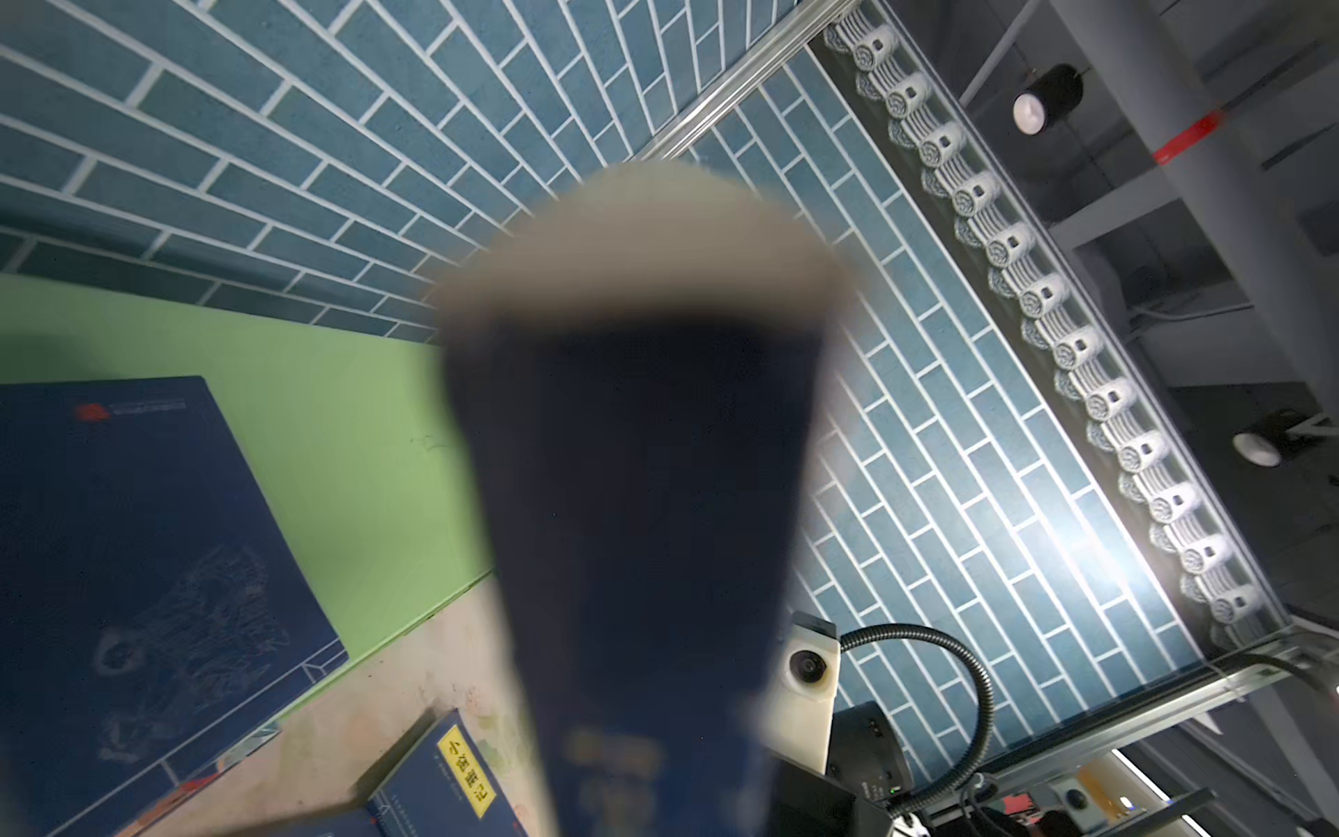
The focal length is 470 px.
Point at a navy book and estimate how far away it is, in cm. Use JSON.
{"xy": [164, 626], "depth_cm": 16.0}
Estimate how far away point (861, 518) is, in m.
0.719
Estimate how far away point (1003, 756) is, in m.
0.716
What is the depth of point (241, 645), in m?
0.177
